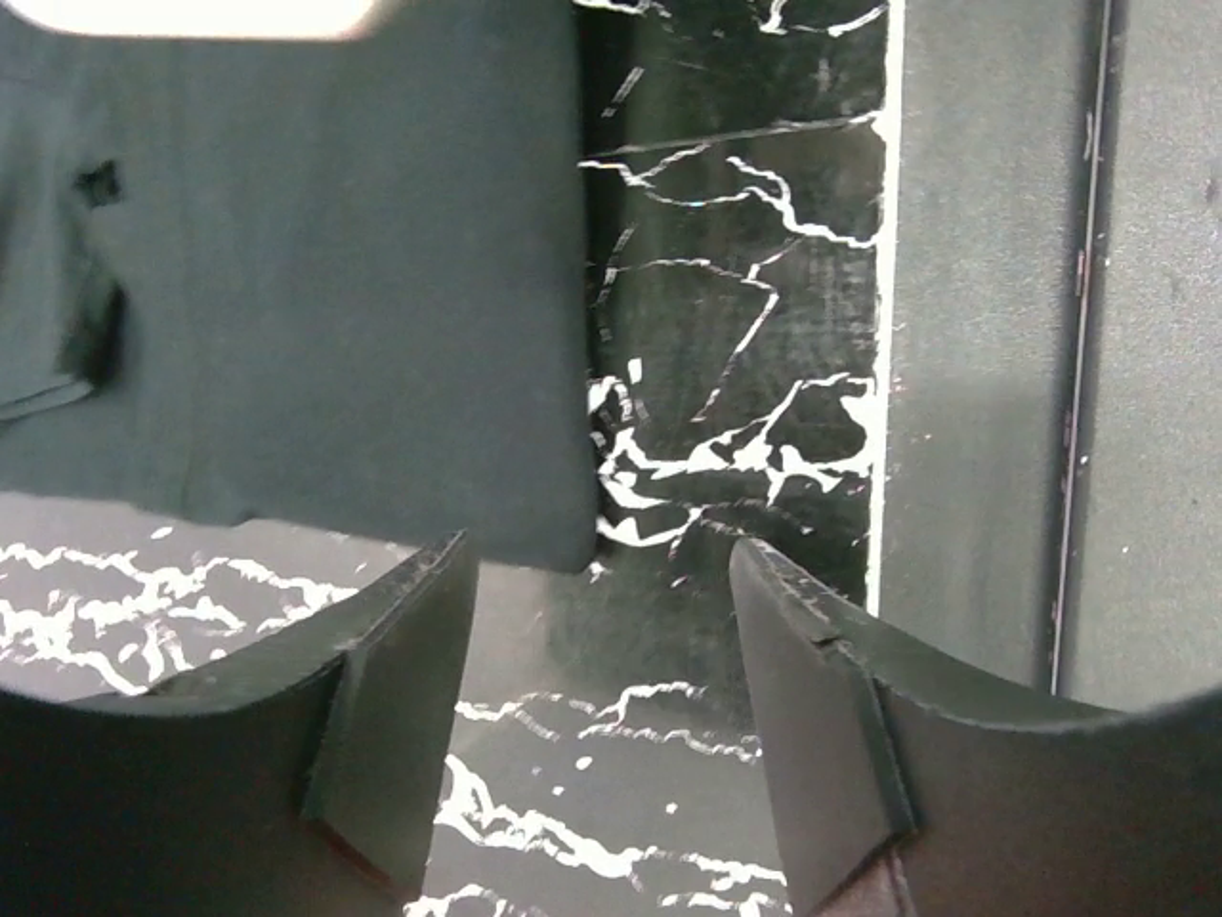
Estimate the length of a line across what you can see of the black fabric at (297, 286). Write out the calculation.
Physical size ≈ 15.8 cm
Edges: (297, 44), (297, 520)
Apparent size = 520 − 44 = 476 px
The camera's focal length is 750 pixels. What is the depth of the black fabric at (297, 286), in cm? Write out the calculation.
Depth = focal length × physical size ÷ apparent size = 750 × 15.8 ÷ 476 = 24.9 cm
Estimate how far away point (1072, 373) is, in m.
0.16
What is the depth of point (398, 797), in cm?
10.2
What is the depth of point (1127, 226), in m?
0.15
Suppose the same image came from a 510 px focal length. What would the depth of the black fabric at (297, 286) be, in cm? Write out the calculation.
Depth = focal length × physical size ÷ apparent size = 510 × 15.8 ÷ 476 = 16.9 cm
